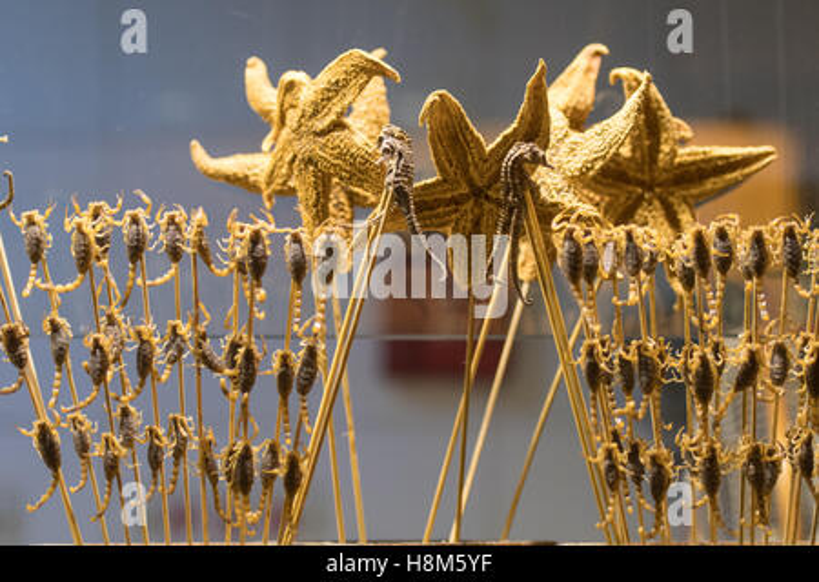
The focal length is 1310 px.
the dried starfish at pixel [481, 162] tip-to-tip length = 0.132 m
the starfish on a stick at pixel [312, 135] depth estimate = 0.682 m
the starfish on a stick at pixel [312, 135]–the wooden stick at pixel [565, 350] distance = 0.177 m
the starfish on a stick at pixel [312, 135] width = 0.099 m
